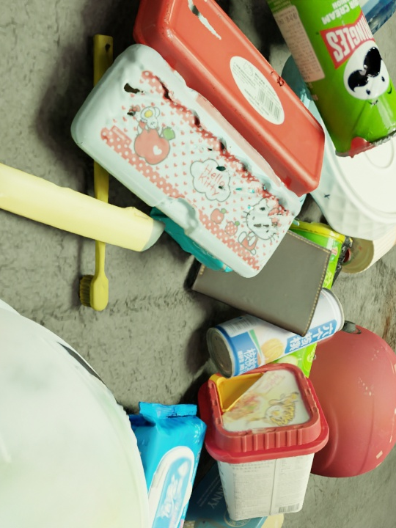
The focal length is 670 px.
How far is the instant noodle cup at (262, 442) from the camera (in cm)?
66.6
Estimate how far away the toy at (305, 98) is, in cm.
65.7
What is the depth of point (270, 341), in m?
0.650
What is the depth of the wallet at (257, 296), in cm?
64.2
